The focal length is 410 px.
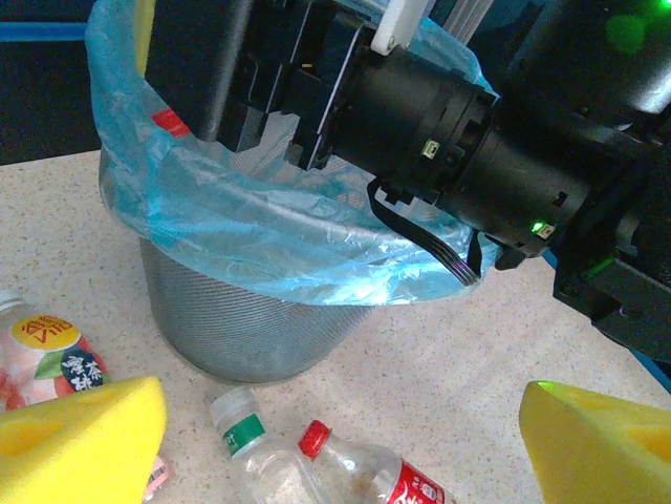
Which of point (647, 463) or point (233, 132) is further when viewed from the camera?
point (233, 132)

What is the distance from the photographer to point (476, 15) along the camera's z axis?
67.1 centimetres

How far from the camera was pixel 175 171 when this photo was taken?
0.543 ft

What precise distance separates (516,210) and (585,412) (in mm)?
108

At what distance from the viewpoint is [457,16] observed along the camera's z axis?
0.678 m

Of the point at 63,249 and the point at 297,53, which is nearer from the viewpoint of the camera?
the point at 297,53

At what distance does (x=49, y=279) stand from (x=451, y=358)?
44.9 cm

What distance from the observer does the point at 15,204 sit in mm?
429

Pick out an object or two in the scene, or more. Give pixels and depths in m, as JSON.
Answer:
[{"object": "blue liner", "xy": [262, 231], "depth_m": 0.172}]

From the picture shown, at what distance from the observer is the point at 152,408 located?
0.291 ft

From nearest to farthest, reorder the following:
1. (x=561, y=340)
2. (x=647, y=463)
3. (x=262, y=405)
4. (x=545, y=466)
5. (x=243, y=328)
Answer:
(x=647, y=463) < (x=545, y=466) < (x=243, y=328) < (x=262, y=405) < (x=561, y=340)

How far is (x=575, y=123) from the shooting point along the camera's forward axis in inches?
5.43

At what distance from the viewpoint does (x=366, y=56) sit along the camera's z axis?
164 millimetres

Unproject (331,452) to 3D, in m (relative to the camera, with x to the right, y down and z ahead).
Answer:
(-0.003, 0.182, 0.369)

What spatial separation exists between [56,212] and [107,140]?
323 millimetres

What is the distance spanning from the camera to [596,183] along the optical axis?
157mm

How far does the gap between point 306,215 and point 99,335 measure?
1.033 feet

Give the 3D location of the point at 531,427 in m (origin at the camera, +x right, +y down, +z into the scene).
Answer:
(0.043, 0.039, 0.089)
